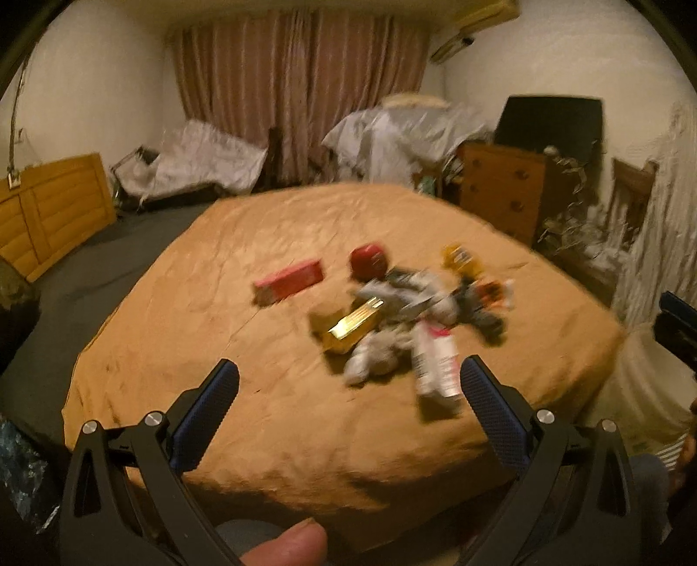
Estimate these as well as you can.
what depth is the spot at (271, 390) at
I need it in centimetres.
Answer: 29.2 centimetres
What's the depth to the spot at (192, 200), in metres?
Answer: 1.445 metres
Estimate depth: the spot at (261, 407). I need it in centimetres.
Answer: 26.9 centimetres
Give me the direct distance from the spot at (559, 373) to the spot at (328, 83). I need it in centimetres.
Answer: 279.2 centimetres
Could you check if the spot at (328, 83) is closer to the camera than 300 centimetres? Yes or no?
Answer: yes
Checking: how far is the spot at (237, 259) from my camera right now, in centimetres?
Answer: 61.8 centimetres
